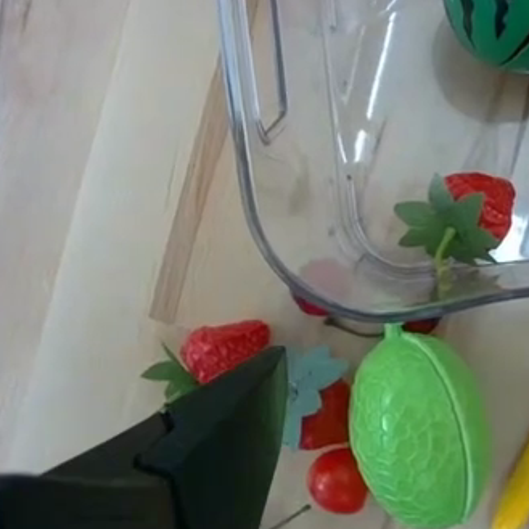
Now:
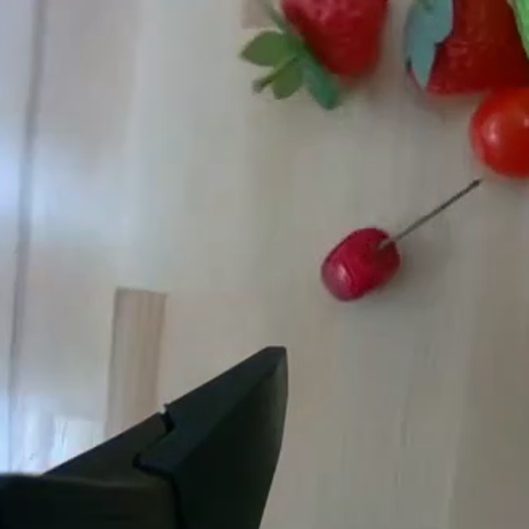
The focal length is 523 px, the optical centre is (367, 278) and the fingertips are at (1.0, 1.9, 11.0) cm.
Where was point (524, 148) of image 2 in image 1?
[341, 498]
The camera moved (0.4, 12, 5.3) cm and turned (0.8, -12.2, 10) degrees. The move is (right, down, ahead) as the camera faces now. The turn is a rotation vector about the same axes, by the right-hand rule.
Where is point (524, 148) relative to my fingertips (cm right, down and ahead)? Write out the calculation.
Same point in image 1: (341, 498)
Lens distortion: small
Without the rotation = (341, 498) rotated by (-0.8, 12.2, -10) degrees = (493, 503)
Disparity in y = 503 - 148 = 355 px
Pixels from centre = 503 - 278 = 225 px
Depth = (focal length · move down - pixels from centre · move ahead) / disparity = (523 · 12 - 225 · 5.3) / 355 = (6276 - 1192.5) / 355 = 5083.5 / 355 = 14.3 cm
Right of the camera = (x - centre x) · depth / focal length = (524 - 367) · 14.3 / 523 = 4.3 cm
Down from the camera = (y - centre y) · depth / focal length = (148 - 278) · 14.3 / 523 = -3.6 cm
Offset = (right, down, depth) - fingertips = (4.3, -3.6, 14.3) - (1.0, 1.9, 11.0) = (3.3, -5.5, 3.3) cm
Between the fingers? no
